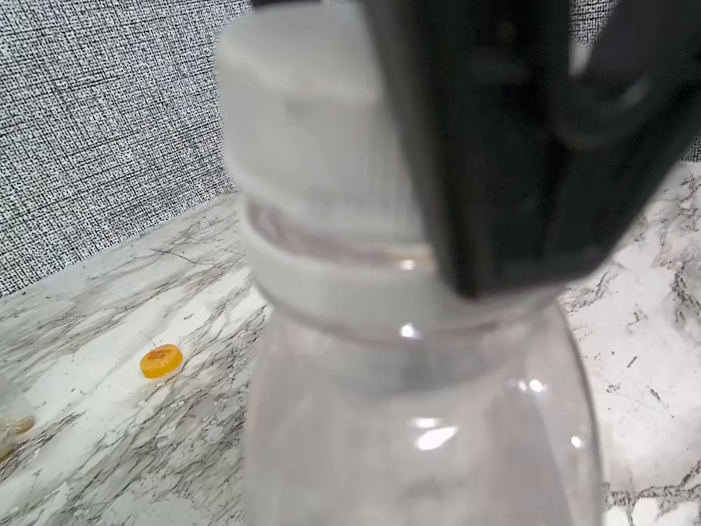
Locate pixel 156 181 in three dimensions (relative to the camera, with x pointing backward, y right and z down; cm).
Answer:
(-75.3, -27.6, -10.9)

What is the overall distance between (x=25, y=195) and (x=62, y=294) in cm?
16.7

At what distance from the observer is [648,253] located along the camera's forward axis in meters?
0.364

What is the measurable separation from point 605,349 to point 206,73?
0.706 metres

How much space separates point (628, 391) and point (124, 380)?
1.220 feet

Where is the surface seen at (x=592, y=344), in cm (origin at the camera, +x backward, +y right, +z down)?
(-29.4, 16.7, 5.3)

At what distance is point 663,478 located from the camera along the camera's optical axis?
206mm

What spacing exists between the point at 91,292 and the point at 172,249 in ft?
0.313

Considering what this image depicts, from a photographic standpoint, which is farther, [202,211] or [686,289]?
[202,211]

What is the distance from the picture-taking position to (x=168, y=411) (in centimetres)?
35.1

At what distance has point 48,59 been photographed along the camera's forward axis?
649 mm

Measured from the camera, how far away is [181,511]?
275mm

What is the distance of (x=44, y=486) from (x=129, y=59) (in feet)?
1.824

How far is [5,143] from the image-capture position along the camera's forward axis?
0.640 metres

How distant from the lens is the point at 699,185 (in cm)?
43.8

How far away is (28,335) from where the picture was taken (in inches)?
19.80

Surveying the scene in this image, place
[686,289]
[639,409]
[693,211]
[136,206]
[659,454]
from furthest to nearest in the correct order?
[136,206]
[693,211]
[686,289]
[639,409]
[659,454]

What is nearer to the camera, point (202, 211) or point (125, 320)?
point (125, 320)

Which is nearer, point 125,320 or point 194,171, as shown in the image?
point 125,320

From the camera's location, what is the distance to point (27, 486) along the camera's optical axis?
327 mm

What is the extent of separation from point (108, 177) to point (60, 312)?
0.794 feet

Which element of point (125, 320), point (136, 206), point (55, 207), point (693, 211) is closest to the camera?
point (693, 211)

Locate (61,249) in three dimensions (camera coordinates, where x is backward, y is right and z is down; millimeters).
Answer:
(-683, -367, -14)
